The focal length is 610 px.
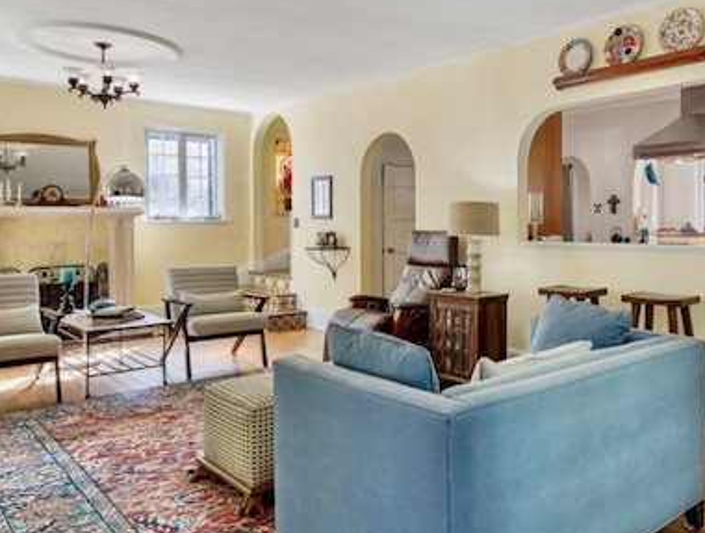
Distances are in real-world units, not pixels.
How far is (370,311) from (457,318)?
1120mm

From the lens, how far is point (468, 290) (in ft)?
15.7

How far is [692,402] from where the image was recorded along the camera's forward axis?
234 centimetres

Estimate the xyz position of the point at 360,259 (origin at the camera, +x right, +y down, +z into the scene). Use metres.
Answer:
(0.13, -0.10, 6.95)

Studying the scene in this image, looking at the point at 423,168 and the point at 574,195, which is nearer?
the point at 423,168

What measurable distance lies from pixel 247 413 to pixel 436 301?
2.36 metres

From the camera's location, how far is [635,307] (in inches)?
154

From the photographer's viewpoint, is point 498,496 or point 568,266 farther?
point 568,266

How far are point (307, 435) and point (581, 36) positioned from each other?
3664 millimetres

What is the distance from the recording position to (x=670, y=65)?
3694 mm

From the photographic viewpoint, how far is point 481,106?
5.20 metres

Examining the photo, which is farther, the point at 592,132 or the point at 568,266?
the point at 592,132

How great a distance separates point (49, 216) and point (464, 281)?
484cm

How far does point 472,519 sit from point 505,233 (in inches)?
146

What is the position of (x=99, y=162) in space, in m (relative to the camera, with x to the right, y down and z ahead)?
(-2.95, -1.26, 7.65)

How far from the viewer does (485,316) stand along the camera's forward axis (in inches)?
181

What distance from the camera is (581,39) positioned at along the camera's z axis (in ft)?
14.0

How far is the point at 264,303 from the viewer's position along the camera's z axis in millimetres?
7895

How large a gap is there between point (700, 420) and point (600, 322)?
56 centimetres

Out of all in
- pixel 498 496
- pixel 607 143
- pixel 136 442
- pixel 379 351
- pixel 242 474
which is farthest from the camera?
pixel 607 143

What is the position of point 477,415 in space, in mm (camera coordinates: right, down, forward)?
(340, 392, 1618)

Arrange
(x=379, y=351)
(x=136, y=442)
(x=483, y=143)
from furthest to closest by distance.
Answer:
1. (x=483, y=143)
2. (x=136, y=442)
3. (x=379, y=351)

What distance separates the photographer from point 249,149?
28.9ft
